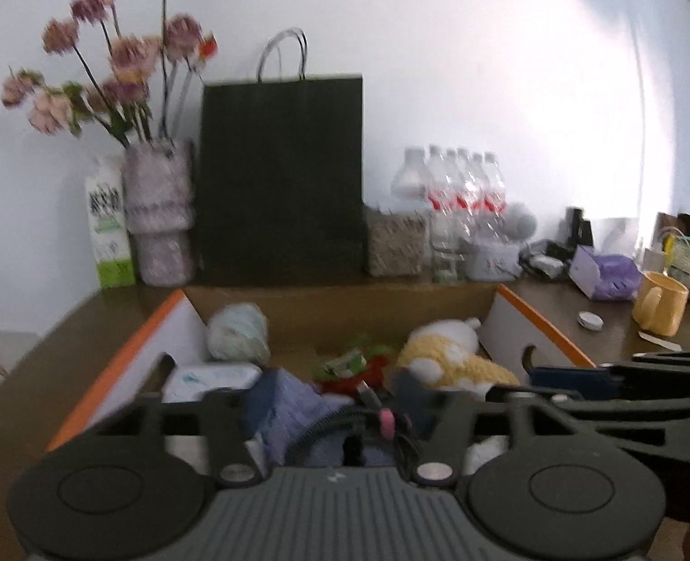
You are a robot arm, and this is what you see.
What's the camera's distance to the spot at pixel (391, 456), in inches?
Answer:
8
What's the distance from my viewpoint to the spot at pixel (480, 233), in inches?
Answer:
24
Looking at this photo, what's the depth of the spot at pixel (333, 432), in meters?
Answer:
0.20
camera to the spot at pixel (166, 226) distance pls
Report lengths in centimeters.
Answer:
48
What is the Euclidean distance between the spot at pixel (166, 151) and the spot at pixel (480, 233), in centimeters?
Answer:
57
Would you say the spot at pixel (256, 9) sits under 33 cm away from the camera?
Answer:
No.
